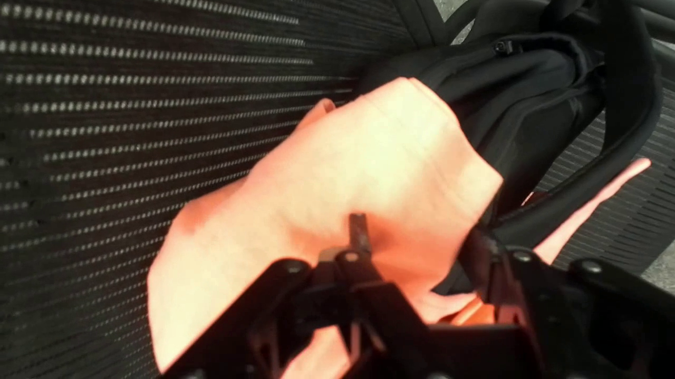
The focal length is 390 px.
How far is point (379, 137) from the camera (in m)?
0.158
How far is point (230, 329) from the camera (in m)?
0.092
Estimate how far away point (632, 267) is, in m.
0.590
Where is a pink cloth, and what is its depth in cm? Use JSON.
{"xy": [337, 174], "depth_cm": 15.8}
